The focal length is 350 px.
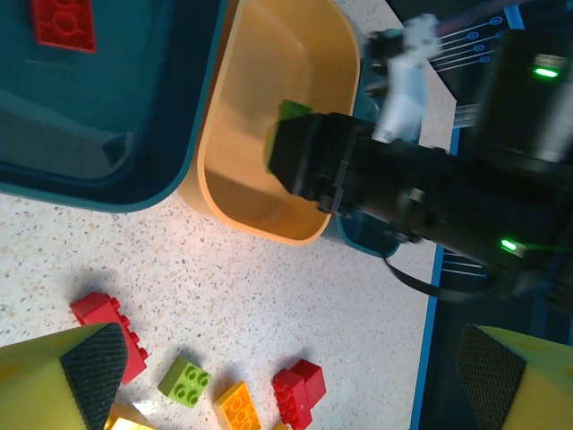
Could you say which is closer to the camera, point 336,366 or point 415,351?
point 336,366

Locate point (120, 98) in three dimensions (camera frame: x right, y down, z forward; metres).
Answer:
(-0.127, -0.088, 0.264)

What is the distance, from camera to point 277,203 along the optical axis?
0.388 m

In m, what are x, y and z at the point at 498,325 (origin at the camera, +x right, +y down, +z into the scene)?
(0.420, 0.220, 0.684)

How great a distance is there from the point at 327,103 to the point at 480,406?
356mm

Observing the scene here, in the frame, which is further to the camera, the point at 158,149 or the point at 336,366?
the point at 336,366

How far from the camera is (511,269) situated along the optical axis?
179 mm

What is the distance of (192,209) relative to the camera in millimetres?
318

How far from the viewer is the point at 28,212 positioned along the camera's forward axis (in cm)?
23.0

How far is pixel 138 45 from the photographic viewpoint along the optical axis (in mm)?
271

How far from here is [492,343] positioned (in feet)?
0.255

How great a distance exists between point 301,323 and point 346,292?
0.100 metres

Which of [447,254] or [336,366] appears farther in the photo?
[447,254]

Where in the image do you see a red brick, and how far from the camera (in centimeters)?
(63,22), 21.8 centimeters

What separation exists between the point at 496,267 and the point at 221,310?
0.815 ft

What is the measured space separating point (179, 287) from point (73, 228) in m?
0.101

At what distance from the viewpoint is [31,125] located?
0.740 ft

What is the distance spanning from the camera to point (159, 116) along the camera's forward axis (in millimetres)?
268
